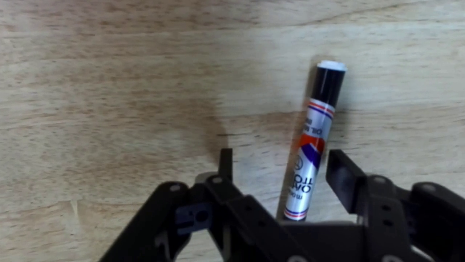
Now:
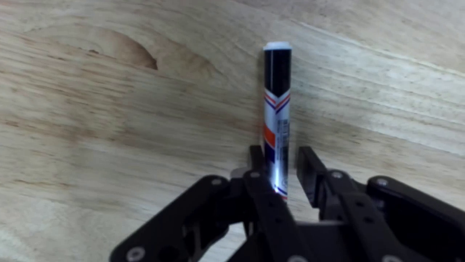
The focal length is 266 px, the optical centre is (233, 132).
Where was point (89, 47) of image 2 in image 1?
hidden
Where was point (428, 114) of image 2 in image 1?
out of view
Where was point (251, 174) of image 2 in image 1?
on the gripper
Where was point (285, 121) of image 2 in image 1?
moved
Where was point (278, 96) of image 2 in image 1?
moved
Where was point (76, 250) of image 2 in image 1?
out of view
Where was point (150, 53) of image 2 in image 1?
hidden
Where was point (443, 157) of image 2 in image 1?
out of view
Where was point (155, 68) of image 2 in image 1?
hidden
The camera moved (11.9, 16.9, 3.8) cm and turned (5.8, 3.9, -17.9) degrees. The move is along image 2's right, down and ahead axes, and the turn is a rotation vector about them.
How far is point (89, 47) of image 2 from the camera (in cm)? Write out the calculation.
Match in image 1: hidden, so can't triangulate
Estimated depth ~ 15.8 cm
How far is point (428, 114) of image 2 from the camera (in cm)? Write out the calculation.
Match in image 1: out of view, so can't triangulate
Estimated depth ~ 17.7 cm
